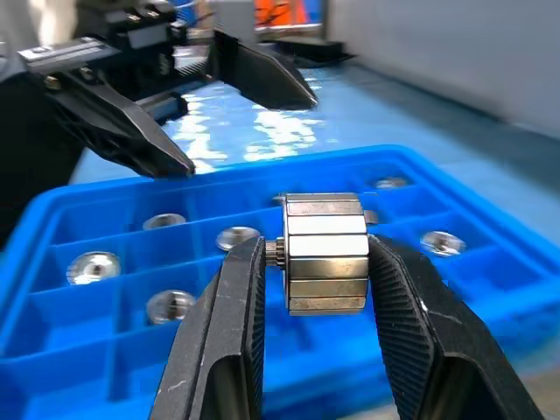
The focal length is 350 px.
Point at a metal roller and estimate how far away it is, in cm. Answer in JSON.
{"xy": [321, 253], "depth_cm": 9.1}
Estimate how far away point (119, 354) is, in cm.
19.3
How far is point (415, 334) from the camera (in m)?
0.066
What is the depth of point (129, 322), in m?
0.222
